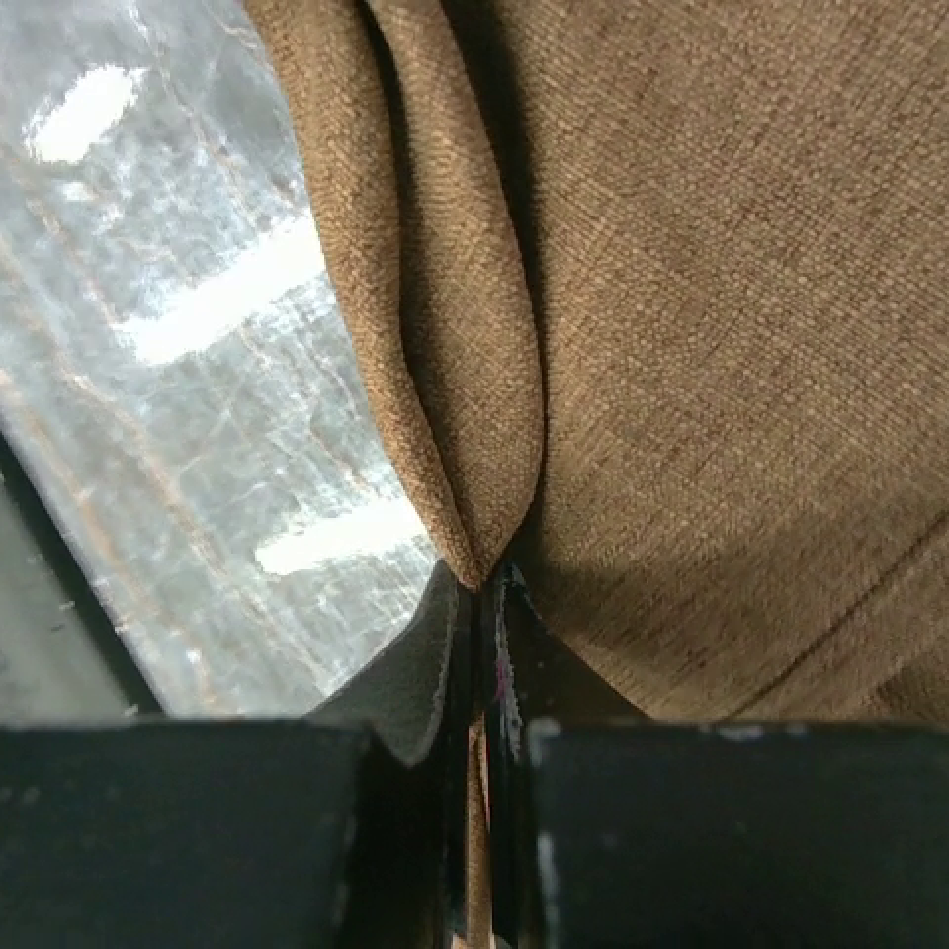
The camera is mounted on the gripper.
Q: What is the lateral distance, with direction, from the gripper tips to the napkin at (791, 297)?
A: The lateral offset of the napkin at (791, 297) from the gripper fingertips is 43 millimeters right.
Q: Let me know the depth of the napkin at (791, 297).
A: The distance between the lens and the napkin at (791, 297) is 105 millimeters.
